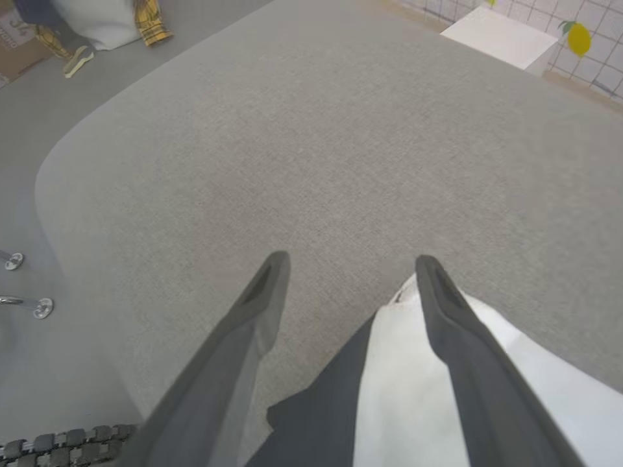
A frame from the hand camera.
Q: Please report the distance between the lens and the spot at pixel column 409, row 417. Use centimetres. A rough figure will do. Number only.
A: 18
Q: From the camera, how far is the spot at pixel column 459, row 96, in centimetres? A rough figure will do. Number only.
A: 31
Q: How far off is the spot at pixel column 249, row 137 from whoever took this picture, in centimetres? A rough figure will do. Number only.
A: 34
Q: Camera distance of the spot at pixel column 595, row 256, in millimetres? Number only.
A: 212
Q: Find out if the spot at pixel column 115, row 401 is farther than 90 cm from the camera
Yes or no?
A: No.
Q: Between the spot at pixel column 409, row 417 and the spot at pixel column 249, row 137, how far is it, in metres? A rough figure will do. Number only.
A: 0.29
